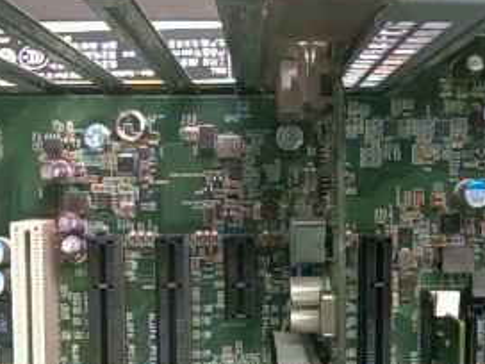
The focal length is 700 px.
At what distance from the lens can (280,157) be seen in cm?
21.6

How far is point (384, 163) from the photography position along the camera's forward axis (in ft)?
0.704

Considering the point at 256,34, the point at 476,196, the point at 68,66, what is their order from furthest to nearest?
the point at 476,196, the point at 68,66, the point at 256,34

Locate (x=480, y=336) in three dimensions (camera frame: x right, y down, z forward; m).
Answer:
(0.073, 0.047, 0.210)

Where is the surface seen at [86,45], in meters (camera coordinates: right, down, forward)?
(-0.034, -0.029, 0.156)

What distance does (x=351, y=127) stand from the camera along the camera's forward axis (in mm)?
215

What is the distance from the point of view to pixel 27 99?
0.715 ft

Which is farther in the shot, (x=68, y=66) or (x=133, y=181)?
(x=133, y=181)

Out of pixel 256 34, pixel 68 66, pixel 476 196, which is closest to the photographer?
pixel 256 34

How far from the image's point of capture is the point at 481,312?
204mm

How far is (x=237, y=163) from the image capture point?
0.709 feet

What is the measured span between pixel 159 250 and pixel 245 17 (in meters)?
0.104

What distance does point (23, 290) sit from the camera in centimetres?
20.7

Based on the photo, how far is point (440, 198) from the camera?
21.3 centimetres

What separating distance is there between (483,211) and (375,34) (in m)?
0.103

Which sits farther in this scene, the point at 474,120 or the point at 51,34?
the point at 474,120

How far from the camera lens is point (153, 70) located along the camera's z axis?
18.5 cm

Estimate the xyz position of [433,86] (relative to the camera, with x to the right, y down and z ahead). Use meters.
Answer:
(0.059, -0.029, 0.214)

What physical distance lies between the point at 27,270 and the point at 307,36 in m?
0.117

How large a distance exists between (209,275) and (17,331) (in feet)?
0.193

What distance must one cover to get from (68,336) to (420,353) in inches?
4.27

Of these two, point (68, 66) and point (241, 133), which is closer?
point (68, 66)

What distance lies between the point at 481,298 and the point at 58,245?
0.126 meters
